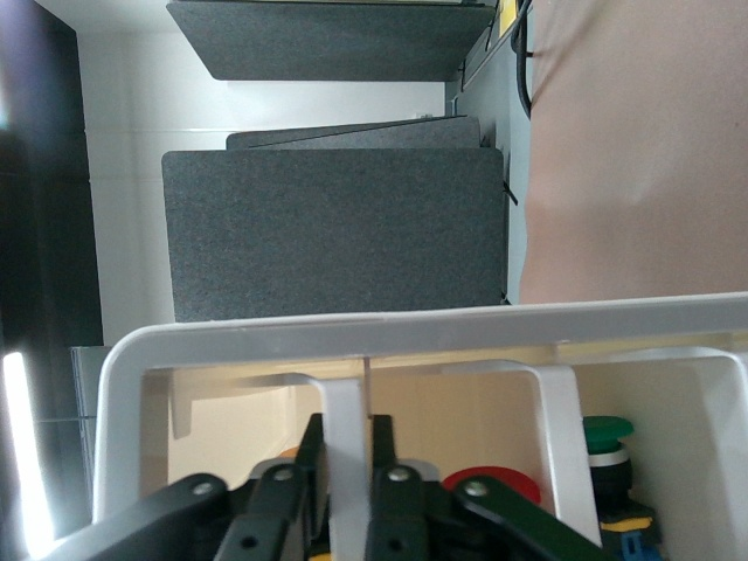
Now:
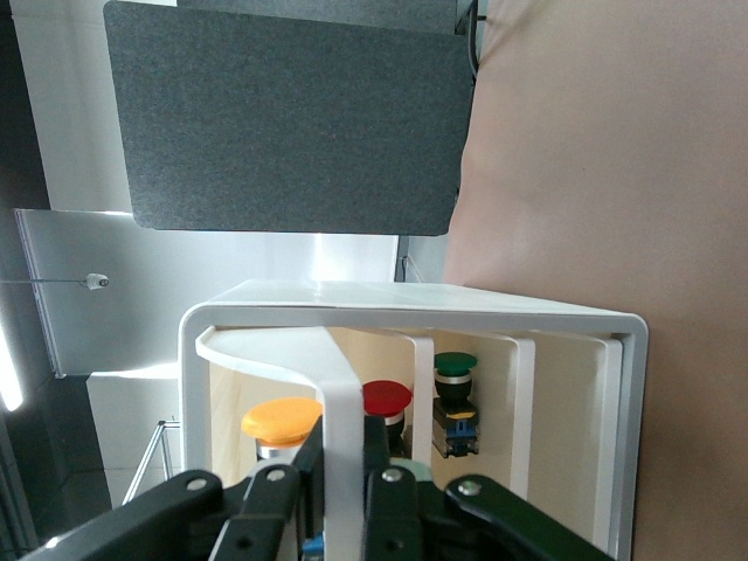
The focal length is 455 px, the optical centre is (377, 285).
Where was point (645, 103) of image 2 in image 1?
out of view
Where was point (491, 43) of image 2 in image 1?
[544, 72]
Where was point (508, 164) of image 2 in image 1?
[595, 182]
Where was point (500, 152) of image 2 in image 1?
[579, 175]
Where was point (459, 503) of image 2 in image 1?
on the gripper
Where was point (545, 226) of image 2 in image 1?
[677, 230]
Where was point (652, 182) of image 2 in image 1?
out of view
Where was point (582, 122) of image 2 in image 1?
[715, 71]
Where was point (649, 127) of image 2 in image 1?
out of view
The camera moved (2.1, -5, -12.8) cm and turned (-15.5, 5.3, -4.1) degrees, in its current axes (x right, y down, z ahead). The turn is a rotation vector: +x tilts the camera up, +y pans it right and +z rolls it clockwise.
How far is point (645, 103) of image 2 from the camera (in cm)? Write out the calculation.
In image 1: out of view, so can't triangulate
Estimated depth: about 30.4 cm
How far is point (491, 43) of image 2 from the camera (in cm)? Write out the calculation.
In image 1: (544, 72)
Lens distortion: small
Without the rotation = (544, 72) rotated by (15.5, -5.3, 4.1) degrees = (545, -79)
Disparity in y = -79 - 43 = -122 px
Pixels from centre = -79 - 285 = -364 px
Depth = (focal length * move down - pixels from centre * move ahead) / disparity = (455 * (-5) - (-364) * (-12.8)) / (-122) = (-2275 - 4659.2) / (-122) = -6934.2 / (-122) = 56.8 cm
